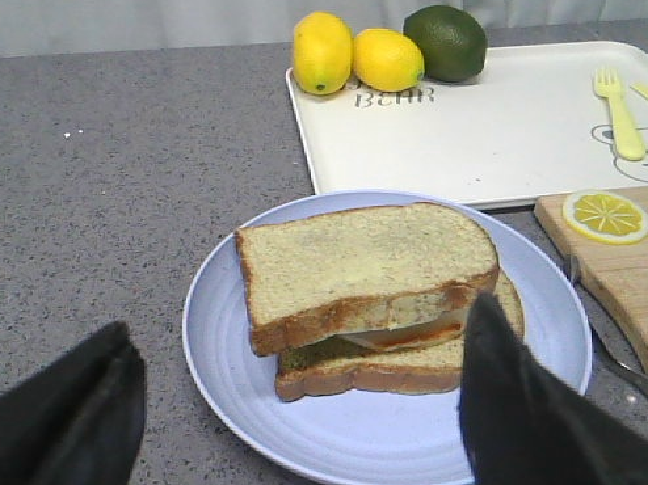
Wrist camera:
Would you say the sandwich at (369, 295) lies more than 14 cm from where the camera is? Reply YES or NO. YES.
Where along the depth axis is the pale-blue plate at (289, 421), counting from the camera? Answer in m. 0.337 m.
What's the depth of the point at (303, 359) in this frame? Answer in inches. 13.5 in.
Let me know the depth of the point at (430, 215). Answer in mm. 389 mm.
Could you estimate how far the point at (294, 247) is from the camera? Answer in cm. 37.3 cm.
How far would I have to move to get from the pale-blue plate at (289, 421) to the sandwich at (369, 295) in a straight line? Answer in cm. 8.0 cm.
